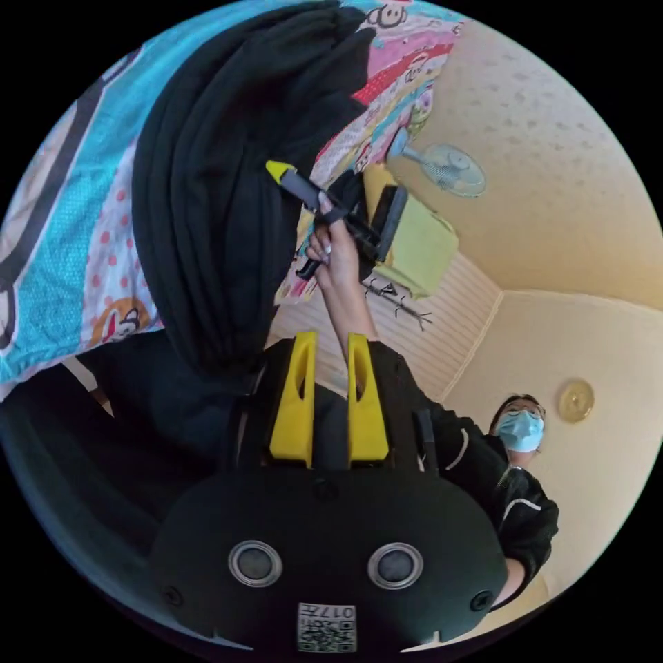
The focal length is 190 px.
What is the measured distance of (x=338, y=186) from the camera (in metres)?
0.56

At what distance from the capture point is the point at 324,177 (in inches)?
18.94

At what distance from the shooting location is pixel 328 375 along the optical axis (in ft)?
7.80
